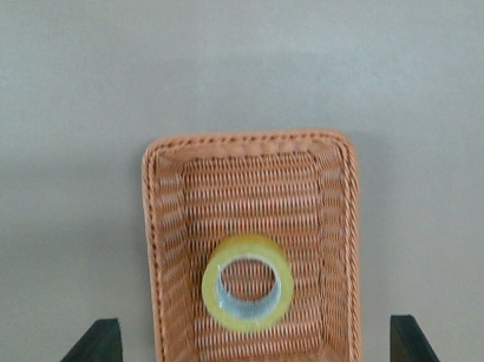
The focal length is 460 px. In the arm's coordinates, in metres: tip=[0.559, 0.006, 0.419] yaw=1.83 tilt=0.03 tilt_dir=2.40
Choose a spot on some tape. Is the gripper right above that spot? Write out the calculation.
Tape: at (240, 315)
Where the gripper would land: (266, 172)
Offset right in the picture ≈ -0.035 m
Offset up in the picture ≈ -0.175 m
Picture right, in the arm's axes = (cos(yaw), sin(yaw)) = (cos(1.83), sin(1.83)) = (-0.256, 0.967)
Picture up, in the arm's axes = (-sin(yaw), cos(yaw)) = (-0.967, -0.256)
Move = offset right · picture right + offset up · picture up = -0.035 · (-0.256, 0.967) + (-0.175) · (-0.967, -0.256) = (0.178, 0.011) m
Goal = tip + move = (0.559, 0.006) + (0.178, 0.011) = (0.737, 0.017) m
Length of the move = √(0.178² + 0.011²) = 0.178 m
Lined up (within 0.02 m)? 0.178 ≥ 0.02, so no
